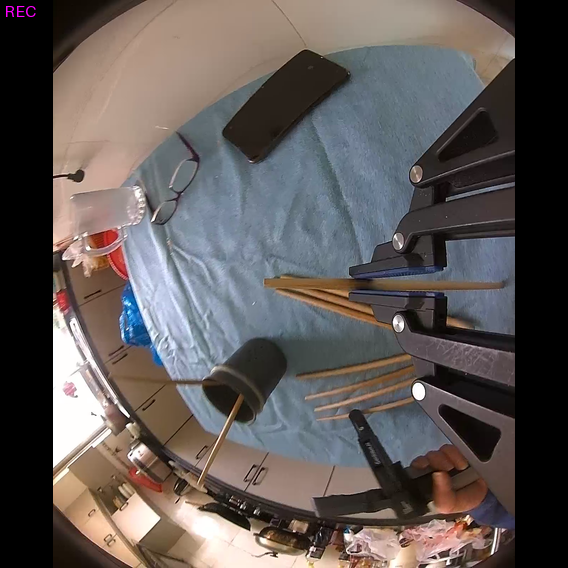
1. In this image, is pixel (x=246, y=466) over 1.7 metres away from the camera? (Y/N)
N
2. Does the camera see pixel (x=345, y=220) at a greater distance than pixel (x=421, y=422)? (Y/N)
N
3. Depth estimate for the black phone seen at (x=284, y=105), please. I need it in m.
approximately 0.182 metres
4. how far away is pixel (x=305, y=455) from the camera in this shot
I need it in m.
approximately 0.383 metres
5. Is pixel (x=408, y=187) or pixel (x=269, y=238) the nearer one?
pixel (x=408, y=187)
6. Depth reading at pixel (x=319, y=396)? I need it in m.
approximately 0.300 metres
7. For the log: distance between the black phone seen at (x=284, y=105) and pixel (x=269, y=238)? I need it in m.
approximately 0.164 metres
